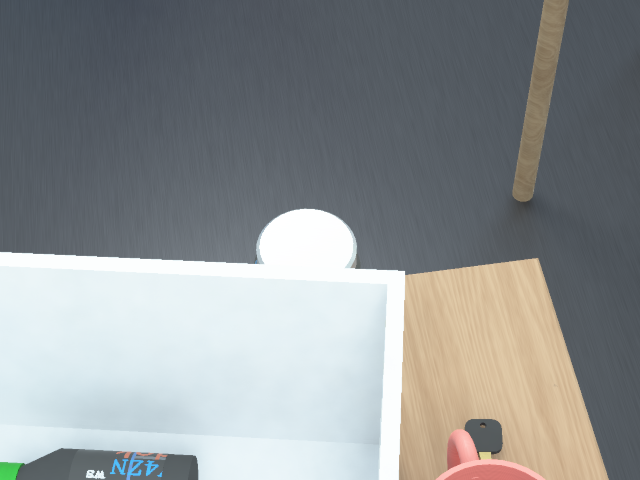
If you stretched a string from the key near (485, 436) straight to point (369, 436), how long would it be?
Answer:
7.2 cm
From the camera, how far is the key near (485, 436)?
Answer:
79.2 cm
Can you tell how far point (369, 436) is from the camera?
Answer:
78.2 cm
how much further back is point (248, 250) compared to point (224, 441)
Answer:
90.6 cm
